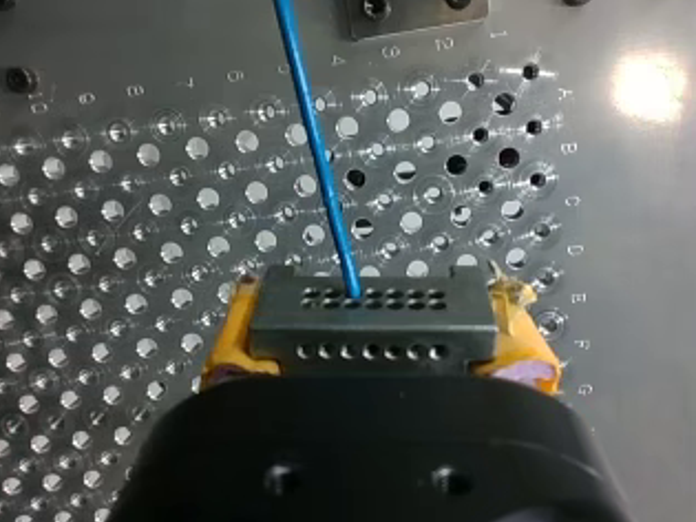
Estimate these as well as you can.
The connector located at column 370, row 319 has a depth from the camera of 0.113 m.
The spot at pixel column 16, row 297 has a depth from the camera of 0.291 m.
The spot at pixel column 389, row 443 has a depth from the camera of 0.078 m.
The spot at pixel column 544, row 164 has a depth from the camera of 0.253 m.
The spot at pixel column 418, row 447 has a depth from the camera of 0.077 m.
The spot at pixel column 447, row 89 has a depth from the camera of 0.250 m.
